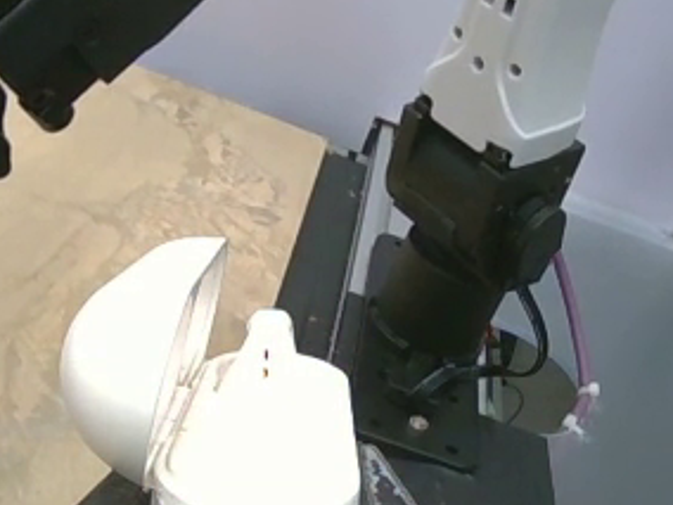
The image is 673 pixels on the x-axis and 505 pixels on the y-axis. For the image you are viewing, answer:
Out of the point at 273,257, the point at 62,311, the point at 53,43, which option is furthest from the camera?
the point at 273,257

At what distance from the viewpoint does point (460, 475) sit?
1.476ft

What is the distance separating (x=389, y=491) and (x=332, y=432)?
0.040ft

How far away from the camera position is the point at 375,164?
0.722 m

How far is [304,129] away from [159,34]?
1.874ft

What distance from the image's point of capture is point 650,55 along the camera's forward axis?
0.725 metres

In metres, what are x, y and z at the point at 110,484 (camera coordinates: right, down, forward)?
(-0.029, 0.030, 0.116)

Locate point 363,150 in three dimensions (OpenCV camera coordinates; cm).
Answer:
(2.2, -8.4, 78.1)

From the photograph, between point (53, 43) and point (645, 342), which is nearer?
point (53, 43)

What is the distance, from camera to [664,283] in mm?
715

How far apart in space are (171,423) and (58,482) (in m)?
0.292

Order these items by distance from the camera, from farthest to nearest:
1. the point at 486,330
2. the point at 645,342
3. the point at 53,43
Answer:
the point at 645,342 > the point at 486,330 > the point at 53,43

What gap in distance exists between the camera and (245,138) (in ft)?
2.266

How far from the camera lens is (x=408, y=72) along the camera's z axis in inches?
29.77

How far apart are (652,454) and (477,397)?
0.111 meters

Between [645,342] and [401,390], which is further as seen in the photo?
[645,342]

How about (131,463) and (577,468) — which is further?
(577,468)

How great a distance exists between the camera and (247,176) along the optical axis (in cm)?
64.6

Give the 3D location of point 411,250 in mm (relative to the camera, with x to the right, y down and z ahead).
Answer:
(39, -1, 490)

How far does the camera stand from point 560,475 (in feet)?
1.570

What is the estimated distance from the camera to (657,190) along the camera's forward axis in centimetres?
77.8

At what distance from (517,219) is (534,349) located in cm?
15.8

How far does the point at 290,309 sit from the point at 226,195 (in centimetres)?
11.7
